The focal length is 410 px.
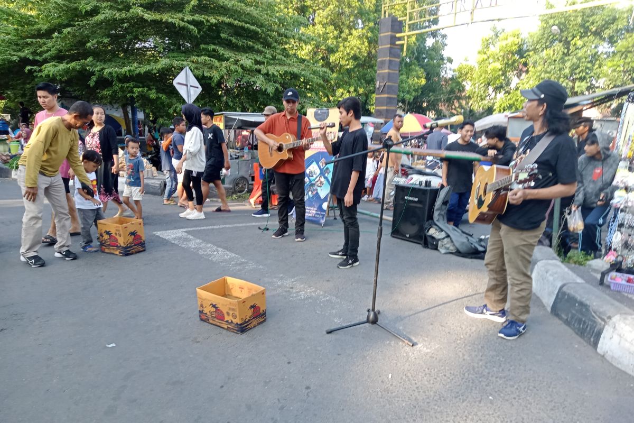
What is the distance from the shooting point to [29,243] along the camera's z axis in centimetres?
480

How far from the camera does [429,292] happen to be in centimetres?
444

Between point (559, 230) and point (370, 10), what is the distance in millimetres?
22981

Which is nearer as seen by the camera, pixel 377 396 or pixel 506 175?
pixel 377 396

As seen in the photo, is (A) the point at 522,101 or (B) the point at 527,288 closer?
(B) the point at 527,288

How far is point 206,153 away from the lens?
25.6ft

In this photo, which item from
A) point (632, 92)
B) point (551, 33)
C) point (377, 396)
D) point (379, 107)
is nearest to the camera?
point (377, 396)

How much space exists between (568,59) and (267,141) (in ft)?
78.3

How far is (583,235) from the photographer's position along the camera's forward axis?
19.1 feet

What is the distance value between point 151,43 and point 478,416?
17383mm

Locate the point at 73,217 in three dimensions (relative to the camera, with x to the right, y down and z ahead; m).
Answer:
(-3.70, 0.09, 6.27)

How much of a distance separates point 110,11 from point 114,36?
1565 mm

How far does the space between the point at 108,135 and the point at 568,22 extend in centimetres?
2631

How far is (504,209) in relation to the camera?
3.26m

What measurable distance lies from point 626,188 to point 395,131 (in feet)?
13.1

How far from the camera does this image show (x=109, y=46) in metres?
15.9

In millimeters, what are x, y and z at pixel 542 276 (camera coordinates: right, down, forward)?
(2330, 675, 4270)

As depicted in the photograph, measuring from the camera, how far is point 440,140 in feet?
32.5

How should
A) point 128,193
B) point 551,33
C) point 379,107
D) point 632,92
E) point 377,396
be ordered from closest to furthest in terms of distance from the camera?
point 377,396, point 632,92, point 128,193, point 379,107, point 551,33

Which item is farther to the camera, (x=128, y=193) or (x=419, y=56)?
(x=419, y=56)

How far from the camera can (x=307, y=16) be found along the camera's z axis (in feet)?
83.0

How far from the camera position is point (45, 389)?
2.65m

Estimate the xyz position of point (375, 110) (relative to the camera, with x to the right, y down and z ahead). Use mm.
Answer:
(1996, -3441, 14117)
